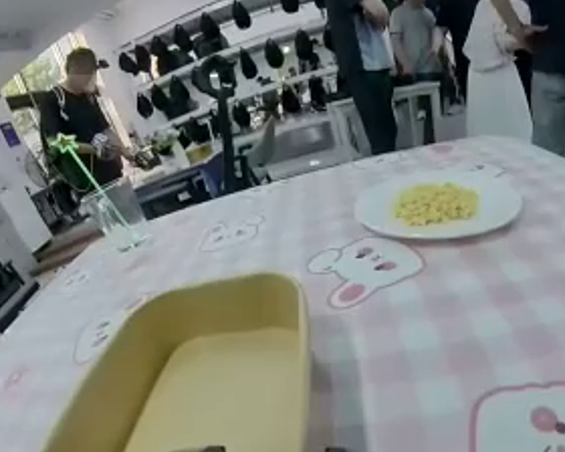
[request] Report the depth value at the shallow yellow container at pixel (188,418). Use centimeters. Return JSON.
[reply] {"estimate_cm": 15.9}
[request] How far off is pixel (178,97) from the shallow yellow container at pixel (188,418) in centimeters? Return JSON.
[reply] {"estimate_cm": 318.1}
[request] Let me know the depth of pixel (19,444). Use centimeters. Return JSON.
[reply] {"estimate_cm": 16.0}
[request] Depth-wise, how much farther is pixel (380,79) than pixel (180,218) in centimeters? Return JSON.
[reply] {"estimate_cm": 128.7}
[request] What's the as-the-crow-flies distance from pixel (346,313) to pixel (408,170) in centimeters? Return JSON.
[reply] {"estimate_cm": 28.7}
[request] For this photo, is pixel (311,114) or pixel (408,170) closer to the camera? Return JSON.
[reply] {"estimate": "pixel (408,170)"}
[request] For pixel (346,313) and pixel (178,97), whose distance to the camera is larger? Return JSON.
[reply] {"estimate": "pixel (178,97)"}
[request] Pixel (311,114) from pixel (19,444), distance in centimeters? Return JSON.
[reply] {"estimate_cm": 305.5}
